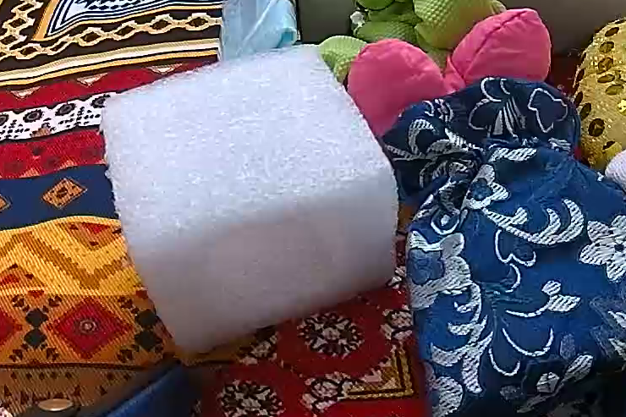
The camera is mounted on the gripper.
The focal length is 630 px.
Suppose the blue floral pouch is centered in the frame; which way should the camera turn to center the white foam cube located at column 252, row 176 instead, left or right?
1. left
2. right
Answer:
1.
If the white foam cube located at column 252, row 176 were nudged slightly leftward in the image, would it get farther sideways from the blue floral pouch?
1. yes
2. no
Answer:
1.
